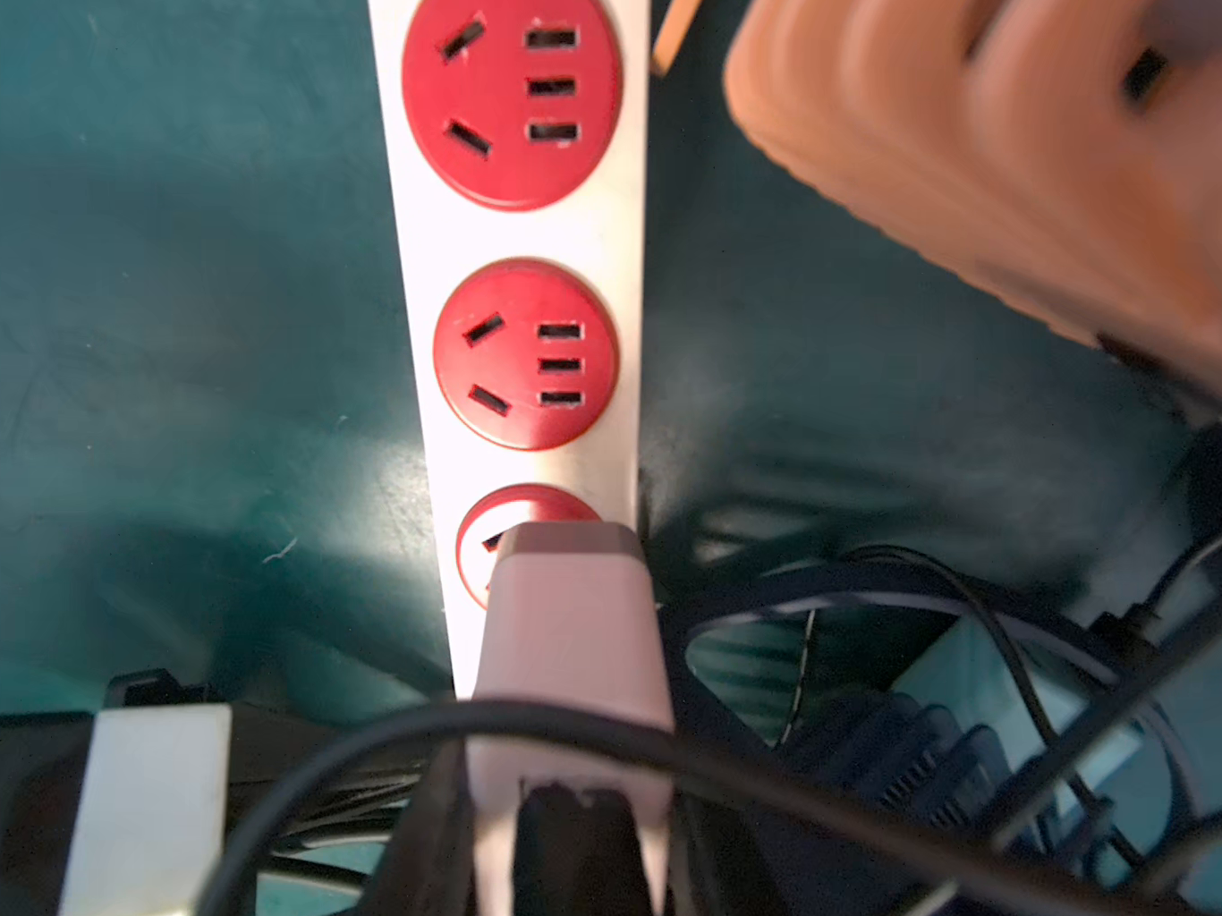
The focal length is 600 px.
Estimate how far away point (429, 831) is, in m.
0.07
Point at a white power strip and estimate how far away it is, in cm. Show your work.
Position in the image: (458, 234)
Opposite edges: (407, 310), (641, 310)
Apparent size = 641 - 407 = 234 px
Physical size ≈ 4.3 cm
Distance from the camera = focal length · physical size / apparent size = 600 · 4.3 / 234 = 11.0 cm
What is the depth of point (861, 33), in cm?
6.6
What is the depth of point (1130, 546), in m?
0.15
